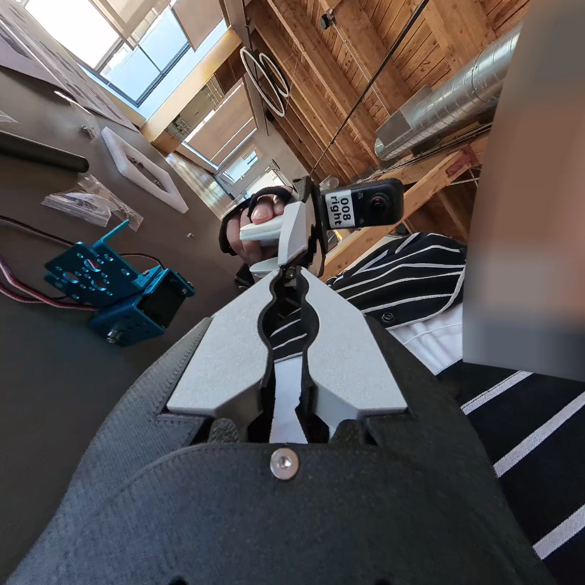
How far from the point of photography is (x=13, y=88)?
0.27 meters

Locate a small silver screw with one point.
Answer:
[290, 272]

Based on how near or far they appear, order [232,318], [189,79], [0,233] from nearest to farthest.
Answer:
[232,318], [0,233], [189,79]

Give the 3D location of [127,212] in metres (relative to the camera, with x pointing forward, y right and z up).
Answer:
(0.278, -0.186, 0.091)

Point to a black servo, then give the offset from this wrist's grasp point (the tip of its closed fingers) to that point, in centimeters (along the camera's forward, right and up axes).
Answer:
[163,302], offset (-0.2, -7.9, -2.1)

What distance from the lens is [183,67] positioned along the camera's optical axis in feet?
15.83

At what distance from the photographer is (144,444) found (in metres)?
0.06

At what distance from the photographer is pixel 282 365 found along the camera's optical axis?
273 mm

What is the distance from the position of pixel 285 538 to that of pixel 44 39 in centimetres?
84.7

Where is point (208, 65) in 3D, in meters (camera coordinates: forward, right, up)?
(4.775, -1.639, 4.407)

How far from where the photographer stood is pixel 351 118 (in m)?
4.30

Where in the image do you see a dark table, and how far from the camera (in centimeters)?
(63, 411), 11.4 centimeters

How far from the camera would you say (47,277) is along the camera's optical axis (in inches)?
5.49

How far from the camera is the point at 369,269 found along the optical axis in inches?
15.48

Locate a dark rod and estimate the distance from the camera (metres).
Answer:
(44,155), 0.213 metres

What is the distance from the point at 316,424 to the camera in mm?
202

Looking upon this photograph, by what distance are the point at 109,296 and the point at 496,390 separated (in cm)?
28.2

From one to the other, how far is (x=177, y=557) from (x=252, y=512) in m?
0.01

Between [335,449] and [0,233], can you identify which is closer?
[335,449]

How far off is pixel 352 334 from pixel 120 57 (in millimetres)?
6270

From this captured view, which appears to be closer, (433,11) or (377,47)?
(433,11)
